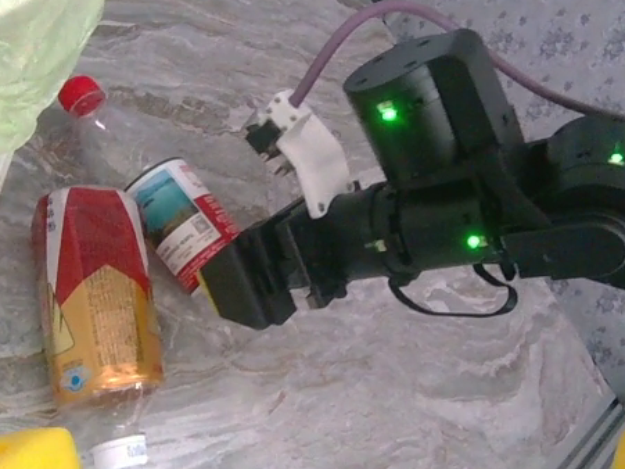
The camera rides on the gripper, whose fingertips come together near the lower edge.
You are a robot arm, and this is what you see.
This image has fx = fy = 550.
L/R of the bottle at (87, 239) w.r.t. gripper: left
the bottle at (87, 239) camera distance (cm): 35
